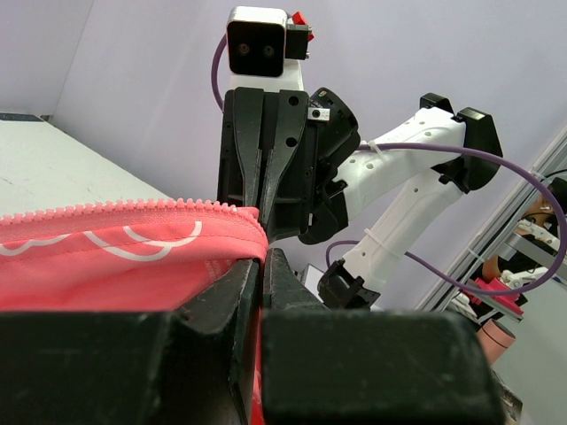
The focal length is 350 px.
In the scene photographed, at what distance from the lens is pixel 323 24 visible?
73.4 cm

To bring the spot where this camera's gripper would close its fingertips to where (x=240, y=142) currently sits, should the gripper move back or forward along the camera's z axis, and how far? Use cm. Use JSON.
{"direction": "forward", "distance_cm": 7.5}

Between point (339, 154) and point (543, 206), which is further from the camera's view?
point (543, 206)

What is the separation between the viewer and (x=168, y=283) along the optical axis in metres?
0.117

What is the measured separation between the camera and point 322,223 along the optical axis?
36.5 centimetres

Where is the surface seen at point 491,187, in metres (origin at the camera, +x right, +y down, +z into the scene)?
(0.476, -0.064, 0.765)

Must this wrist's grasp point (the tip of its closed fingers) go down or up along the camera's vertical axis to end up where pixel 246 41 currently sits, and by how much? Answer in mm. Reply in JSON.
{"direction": "up", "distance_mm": 141}

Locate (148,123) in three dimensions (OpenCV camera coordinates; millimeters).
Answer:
(-311, -224, 839)

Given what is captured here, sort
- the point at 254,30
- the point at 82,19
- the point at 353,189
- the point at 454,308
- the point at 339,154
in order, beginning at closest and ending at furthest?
the point at 254,30, the point at 339,154, the point at 353,189, the point at 82,19, the point at 454,308

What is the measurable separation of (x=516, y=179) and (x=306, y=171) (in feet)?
2.322

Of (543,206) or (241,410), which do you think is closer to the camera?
(241,410)

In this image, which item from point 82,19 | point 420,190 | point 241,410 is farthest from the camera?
point 82,19

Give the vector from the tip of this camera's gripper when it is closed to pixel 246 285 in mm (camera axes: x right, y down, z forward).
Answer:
(-3, 3, -49)

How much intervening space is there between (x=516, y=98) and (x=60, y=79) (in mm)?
1026

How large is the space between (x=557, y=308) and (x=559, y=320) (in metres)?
0.067

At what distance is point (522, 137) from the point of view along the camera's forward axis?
72.8 cm

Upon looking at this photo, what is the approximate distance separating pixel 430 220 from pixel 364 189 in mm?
167

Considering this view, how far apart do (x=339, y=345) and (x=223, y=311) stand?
5.2 cm

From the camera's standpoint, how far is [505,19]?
68.1cm

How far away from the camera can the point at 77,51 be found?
0.823 meters

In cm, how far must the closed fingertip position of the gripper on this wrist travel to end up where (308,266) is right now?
72.5

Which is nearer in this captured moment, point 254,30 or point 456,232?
point 254,30

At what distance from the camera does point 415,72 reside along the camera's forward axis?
73.0 cm

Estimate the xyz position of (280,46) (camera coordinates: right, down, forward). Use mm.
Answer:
(3, -121, 247)

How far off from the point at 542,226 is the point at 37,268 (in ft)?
2.951

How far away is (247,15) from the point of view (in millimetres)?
240

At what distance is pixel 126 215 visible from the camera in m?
0.110
